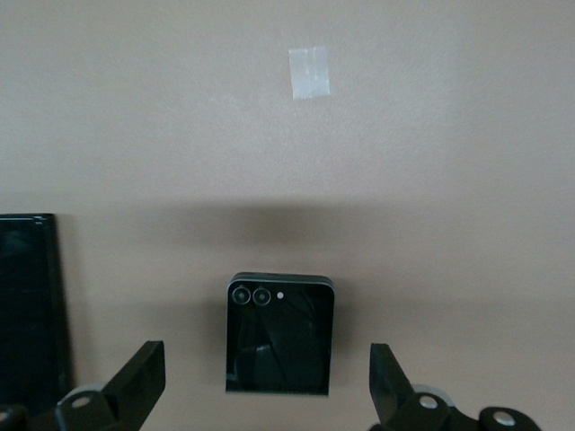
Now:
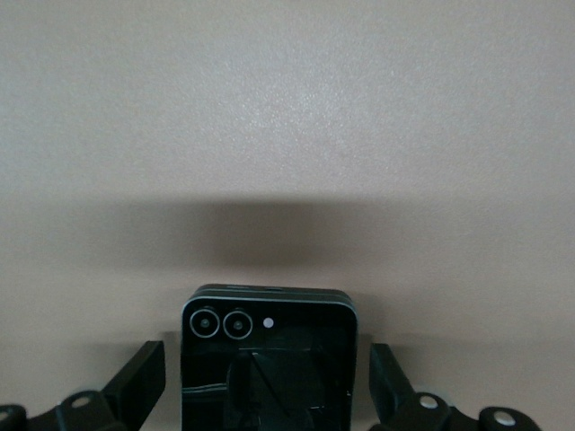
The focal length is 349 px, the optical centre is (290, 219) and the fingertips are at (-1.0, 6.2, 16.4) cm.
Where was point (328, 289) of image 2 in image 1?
[318, 275]
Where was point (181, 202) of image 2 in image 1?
[222, 208]
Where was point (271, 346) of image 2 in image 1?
[282, 309]
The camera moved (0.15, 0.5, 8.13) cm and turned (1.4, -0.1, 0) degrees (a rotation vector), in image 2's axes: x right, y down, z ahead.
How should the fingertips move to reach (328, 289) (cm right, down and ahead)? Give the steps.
Match in image 1: (318, 275)
Lens distortion: small
With the camera's turn undone = (318, 275) rotated by (-1.4, 0.1, 0) degrees = (319, 284)
Disparity in x = 319 - 328 = -9 px, too small to triangulate
Estimated depth ≈ 15.0 cm
Right of the camera = (x - centre x) · depth / focal length = (328 - 290) · 15.0 / 349 = 1.6 cm
Down from the camera = (y - centre y) · depth / focal length = (289 - 219) · 15.0 / 349 = 3.0 cm
From the fingertips = (right, down, depth) - fingertips = (1.6, 3.0, 15.0) - (-1.0, 6.2, 16.4) = (2.6, -3.2, -1.4) cm
Between the fingers? no
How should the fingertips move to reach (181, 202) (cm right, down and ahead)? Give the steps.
Match in image 1: (222, 208)
Lens distortion: small
With the camera's turn undone = (222, 208) rotated by (-1.4, 0.1, 0) degrees = (223, 217)
Disparity in x = 223 - 181 = 42 px
Pixels from centre = 223 - 290 = -67 px
Depth = (focal length · move right - pixels from centre · move ahead) / disparity = (349 · 0.15 - (-67) · 8.13) / 42 = (52.35 - (-544.71)) / 42 = 597.06 / 42 = 14.2 cm
Right of the camera = (x - centre x) · depth / focal length = (181 - 290) · 14.2 / 349 = -4.4 cm
Down from the camera = (y - centre y) · depth / focal length = (202 - 219) · 14.2 / 349 = -0.7 cm
From the fingertips = (right, down, depth) - fingertips = (-4.4, -0.7, 14.2) - (-1.0, 6.2, 16.4) = (-3.4, -6.9, -2.2) cm
Between the fingers? no
